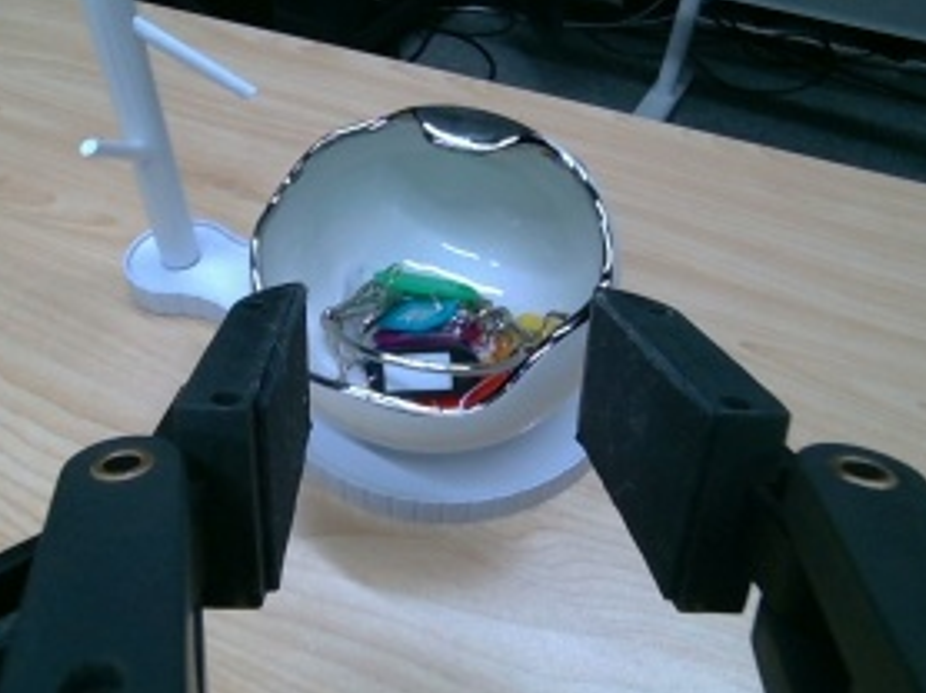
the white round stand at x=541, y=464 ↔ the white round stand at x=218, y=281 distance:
7.1 inches
